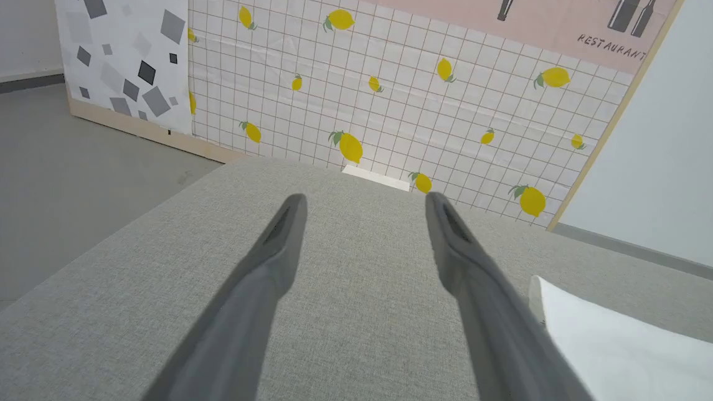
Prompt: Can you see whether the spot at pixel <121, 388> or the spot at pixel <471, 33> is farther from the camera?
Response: the spot at pixel <471, 33>

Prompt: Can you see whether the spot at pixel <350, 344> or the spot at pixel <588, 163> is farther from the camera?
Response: the spot at pixel <588, 163>

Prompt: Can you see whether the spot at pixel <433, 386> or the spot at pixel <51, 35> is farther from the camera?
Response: the spot at pixel <51, 35>

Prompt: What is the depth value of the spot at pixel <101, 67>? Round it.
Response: 105 centimeters

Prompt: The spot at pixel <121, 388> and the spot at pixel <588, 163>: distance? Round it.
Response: 107 centimeters

